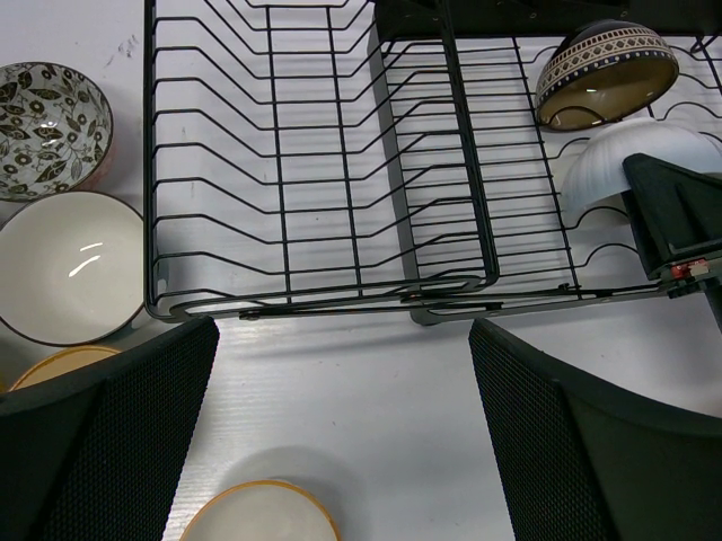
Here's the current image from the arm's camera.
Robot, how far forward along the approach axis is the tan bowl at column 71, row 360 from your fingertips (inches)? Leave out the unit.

2.5

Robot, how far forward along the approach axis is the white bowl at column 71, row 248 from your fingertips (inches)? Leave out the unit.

6.1

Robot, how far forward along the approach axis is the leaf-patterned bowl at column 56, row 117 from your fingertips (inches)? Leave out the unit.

10.2

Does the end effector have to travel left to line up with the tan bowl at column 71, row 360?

yes

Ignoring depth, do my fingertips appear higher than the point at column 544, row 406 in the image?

yes

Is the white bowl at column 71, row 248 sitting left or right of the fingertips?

left

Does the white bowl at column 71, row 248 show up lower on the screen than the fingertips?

no

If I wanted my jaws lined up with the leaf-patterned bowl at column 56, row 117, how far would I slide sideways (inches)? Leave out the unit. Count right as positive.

-10.2

